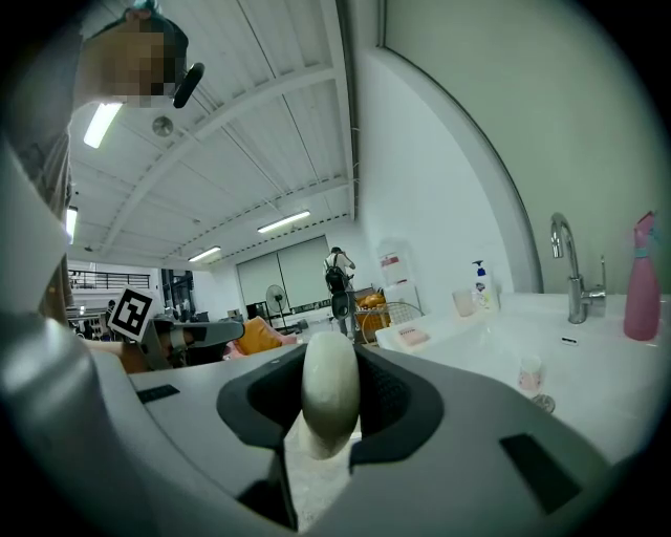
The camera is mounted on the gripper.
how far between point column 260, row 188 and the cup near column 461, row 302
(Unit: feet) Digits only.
10.3
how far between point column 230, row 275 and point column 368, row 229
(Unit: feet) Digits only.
17.8
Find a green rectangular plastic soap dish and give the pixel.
not visible
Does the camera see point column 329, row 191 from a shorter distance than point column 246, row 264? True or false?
true
